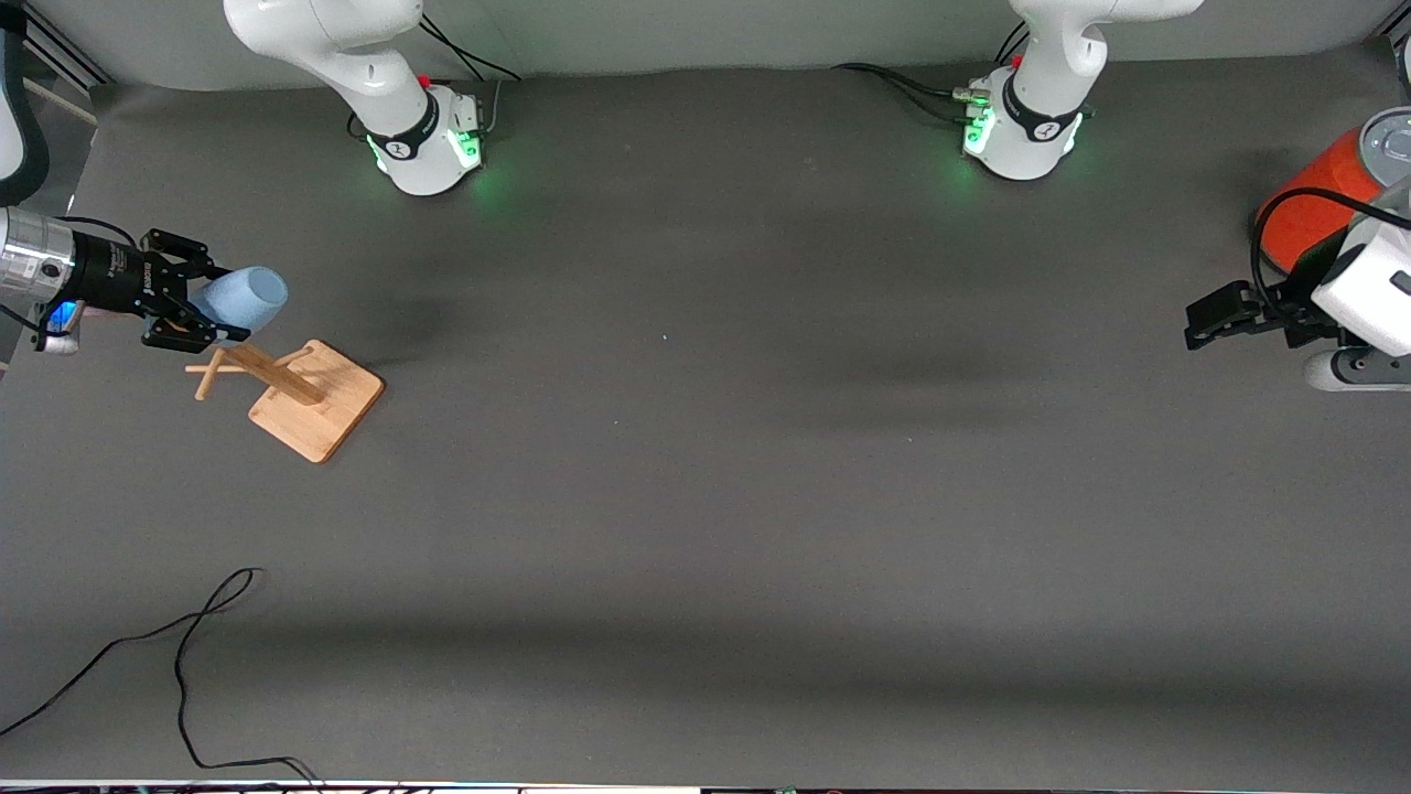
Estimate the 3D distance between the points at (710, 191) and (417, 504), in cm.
69.3
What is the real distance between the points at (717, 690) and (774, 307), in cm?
58.4
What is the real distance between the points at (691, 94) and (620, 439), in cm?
66.0
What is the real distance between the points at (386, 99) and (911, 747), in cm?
117.6
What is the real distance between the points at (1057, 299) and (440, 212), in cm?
104.3
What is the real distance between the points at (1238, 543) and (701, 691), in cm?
77.1
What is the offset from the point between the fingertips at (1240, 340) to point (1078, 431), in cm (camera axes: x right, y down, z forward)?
6.0, 10.4, 40.4
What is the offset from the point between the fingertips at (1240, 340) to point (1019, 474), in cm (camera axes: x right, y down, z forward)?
-3.6, 16.6, 38.6
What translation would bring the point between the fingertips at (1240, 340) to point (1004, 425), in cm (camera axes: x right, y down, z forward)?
-4.5, 9.4, 41.3
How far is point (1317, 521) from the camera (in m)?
1.002
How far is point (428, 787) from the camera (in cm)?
94.4
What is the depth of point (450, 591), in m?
1.023
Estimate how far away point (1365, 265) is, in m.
0.460
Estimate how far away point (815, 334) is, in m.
1.143
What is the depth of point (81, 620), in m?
1.041
